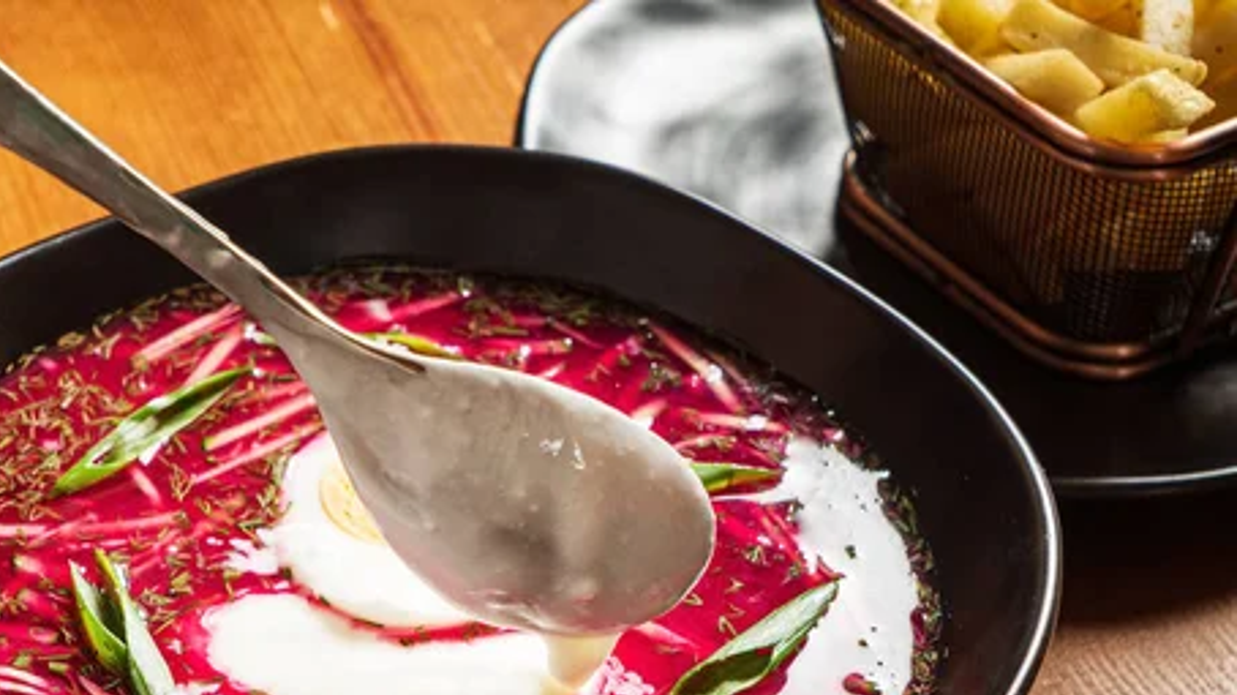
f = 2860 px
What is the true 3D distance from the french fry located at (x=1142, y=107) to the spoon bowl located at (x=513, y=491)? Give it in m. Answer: 0.139 m
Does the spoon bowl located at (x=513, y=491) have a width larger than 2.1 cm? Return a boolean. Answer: true
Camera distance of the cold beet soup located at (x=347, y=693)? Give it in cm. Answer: 44.0 cm
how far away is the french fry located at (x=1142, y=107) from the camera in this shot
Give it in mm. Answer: 489 mm
